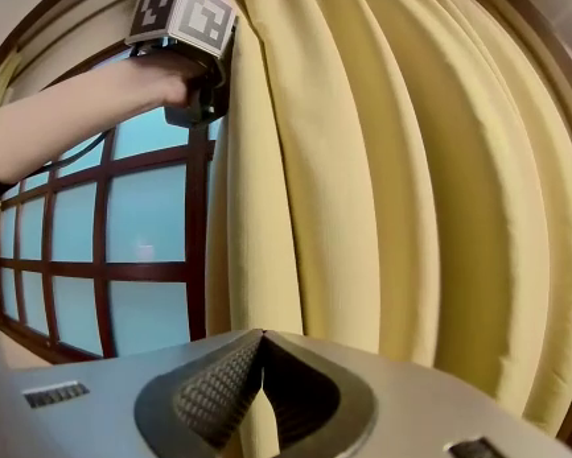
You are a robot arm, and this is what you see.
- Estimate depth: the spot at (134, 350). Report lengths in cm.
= 34.5
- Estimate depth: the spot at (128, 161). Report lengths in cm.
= 38.6
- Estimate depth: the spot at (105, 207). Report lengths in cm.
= 37.6
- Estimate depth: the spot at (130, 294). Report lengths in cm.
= 35.9
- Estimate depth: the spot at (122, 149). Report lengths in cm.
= 39.2
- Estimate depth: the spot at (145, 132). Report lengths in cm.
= 39.7
